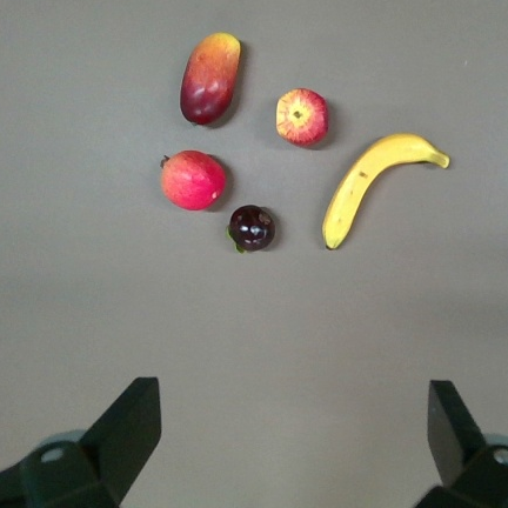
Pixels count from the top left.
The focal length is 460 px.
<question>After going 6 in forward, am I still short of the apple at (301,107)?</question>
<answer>Yes.</answer>
